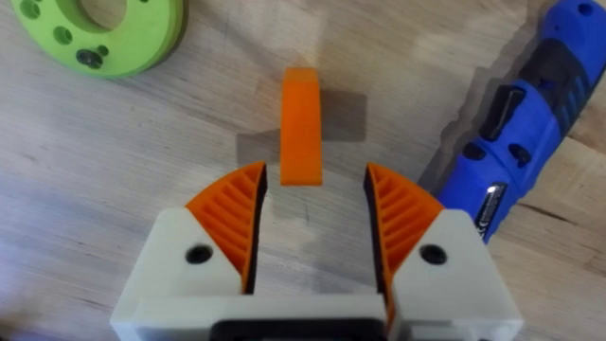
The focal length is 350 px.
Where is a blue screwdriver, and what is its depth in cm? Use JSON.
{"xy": [530, 142], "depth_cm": 21.3}
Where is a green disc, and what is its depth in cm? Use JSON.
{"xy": [105, 33], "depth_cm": 19.7}
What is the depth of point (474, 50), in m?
0.228
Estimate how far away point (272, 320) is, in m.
0.087
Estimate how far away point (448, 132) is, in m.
0.251
